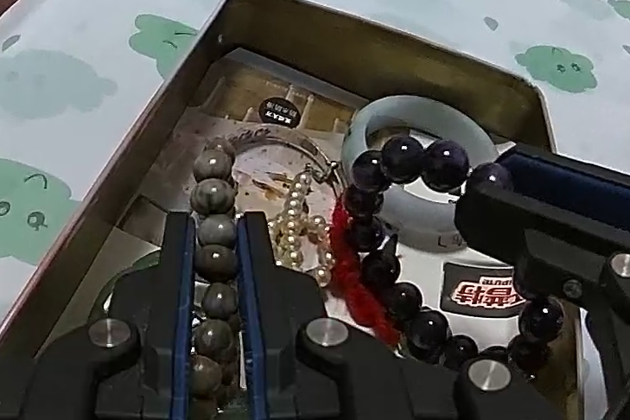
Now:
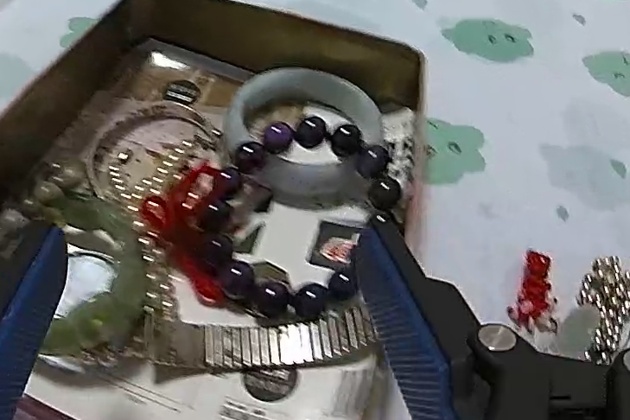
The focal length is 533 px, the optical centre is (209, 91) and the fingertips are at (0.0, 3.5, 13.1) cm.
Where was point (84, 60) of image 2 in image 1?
[188, 71]
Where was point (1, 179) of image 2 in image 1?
[102, 220]
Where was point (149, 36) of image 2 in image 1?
[238, 45]
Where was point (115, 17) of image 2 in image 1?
[216, 23]
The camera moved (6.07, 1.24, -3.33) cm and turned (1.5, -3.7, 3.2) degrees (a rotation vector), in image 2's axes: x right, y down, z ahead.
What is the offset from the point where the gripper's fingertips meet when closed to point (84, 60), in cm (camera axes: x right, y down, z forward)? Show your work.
In image 1: (188, 71)
Lens distortion: small
Without the rotation = (188, 71) rotated by (-1.5, 3.7, -3.2) degrees = (222, 85)
Disparity in x = 222 − 84 = 138 px
Pixels from centre = 222 − 209 = 13 px
Depth = (focal length × move right − pixels from centre × move ahead) ÷ disparity = (533 × 6.07 − 13 × (-3.33)) ÷ 138 = (3235.31 − (-43.29)) ÷ 138 = 3278.6 ÷ 138 = 23.8 cm
Right of the camera = (x − centre x) × depth ÷ focal length = (84 − 209) × 23.8 ÷ 533 = -5.6 cm
Down from the camera = (y − centre y) × depth ÷ focal length = (60 − 91) × 23.8 ÷ 533 = -1.4 cm
Offset = (right, down, depth) − fingertips = (-5.6, -1.4, 23.8) − (0.0, 3.5, 13.1) = (-5.6, -4.9, 10.7) cm
Would the fingertips close on that exact spot? no
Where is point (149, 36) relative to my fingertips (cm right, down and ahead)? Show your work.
In image 1: (238, 45)
Lens distortion: small
Without the rotation = (238, 45) rotated by (-1.5, 3.7, -3.2) degrees = (270, 56)
Disparity in x = 270 − 149 = 121 px
Pixels from centre = 270 − 209 = 61 px
Depth = (focal length × move right − pixels from centre × move ahead) ÷ disparity = (533 × 6.07 − 61 × (-3.33)) ÷ 121 = (3235.31 − (-203.13)) ÷ 121 = 3438.44 ÷ 121 = 28.4 cm
Right of the camera = (x − centre x) × depth ÷ focal length = (149 − 209) × 28.4 ÷ 533 = -3.2 cm
Down from the camera = (y − centre y) × depth ÷ focal length = (36 − 91) × 28.4 ÷ 533 = -2.9 cm
Offset = (right, down, depth) − fingertips = (-3.2, -2.9, 28.4) − (0.0, 3.5, 13.1) = (-3.2, -6.4, 15.3) cm
Would the fingertips close on that exact spot? no
